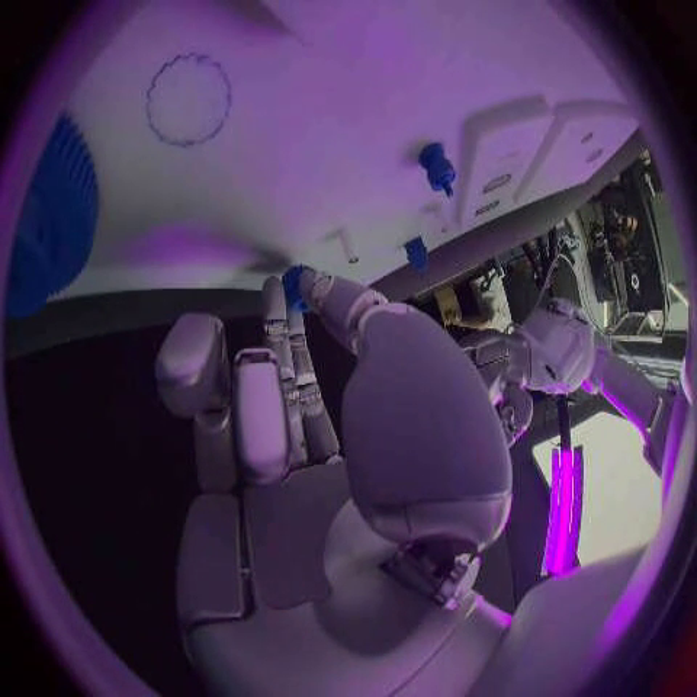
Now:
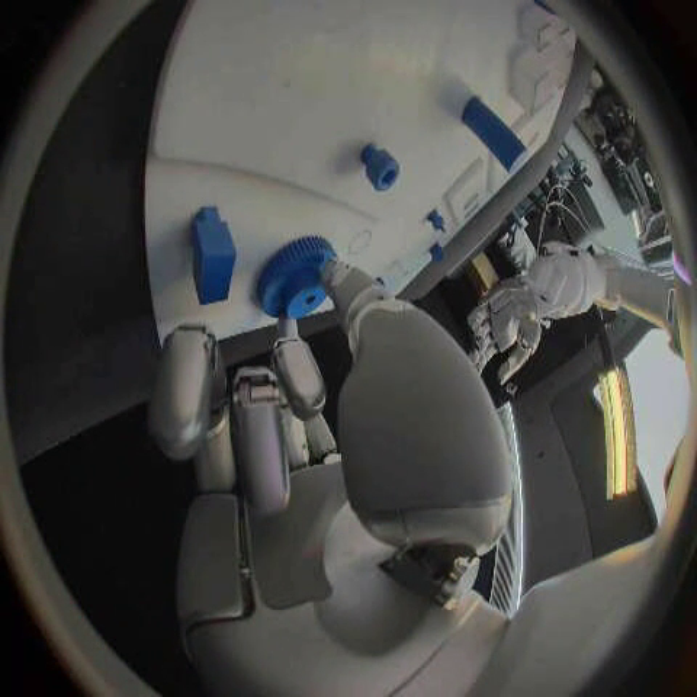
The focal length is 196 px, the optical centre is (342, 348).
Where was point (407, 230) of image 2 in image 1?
[371, 154]
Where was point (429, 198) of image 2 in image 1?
[439, 89]
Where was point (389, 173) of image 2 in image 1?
moved
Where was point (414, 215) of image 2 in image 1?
[395, 115]
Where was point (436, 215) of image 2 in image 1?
[441, 158]
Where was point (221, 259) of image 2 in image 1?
moved
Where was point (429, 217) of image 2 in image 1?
[425, 155]
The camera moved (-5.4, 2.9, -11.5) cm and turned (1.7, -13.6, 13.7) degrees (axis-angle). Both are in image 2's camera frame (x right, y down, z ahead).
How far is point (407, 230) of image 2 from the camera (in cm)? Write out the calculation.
Match in image 1: (371, 154)
Lens distortion: too large to triangulate
Depth ≈ 18.5 cm
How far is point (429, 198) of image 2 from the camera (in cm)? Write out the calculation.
Match in image 1: (439, 89)
Lens distortion: too large to triangulate
Depth ≈ 15.3 cm
